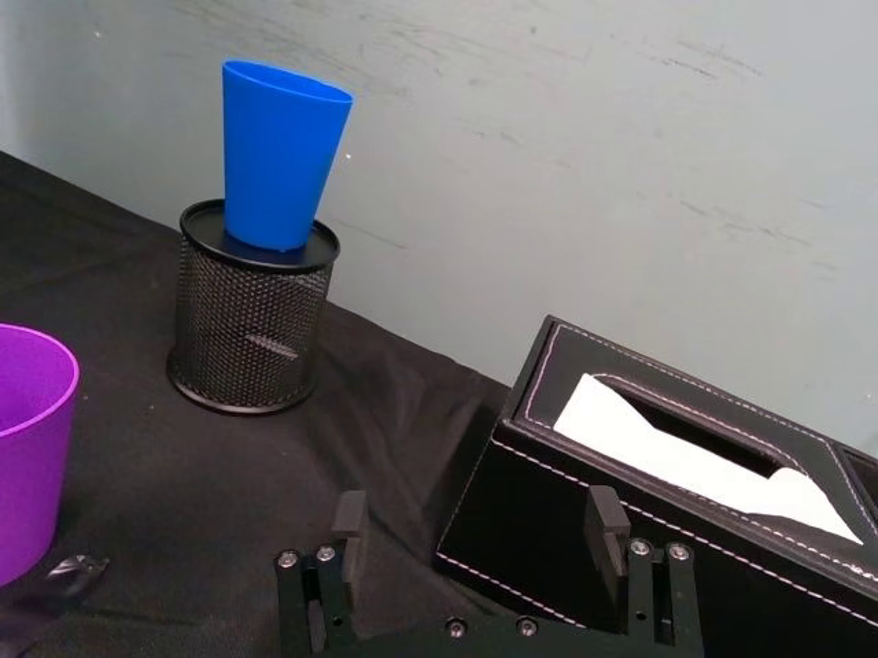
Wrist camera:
Operator: Hey, how wide's the blue cup seen at [284, 117]?
Robot: 50 mm
Operator: What's the depth of the blue cup seen at [284, 117] in this frame?
Robot: 242 mm
Operator: Can u tell how long the blue cup seen at [284, 117] is
Robot: 93 mm
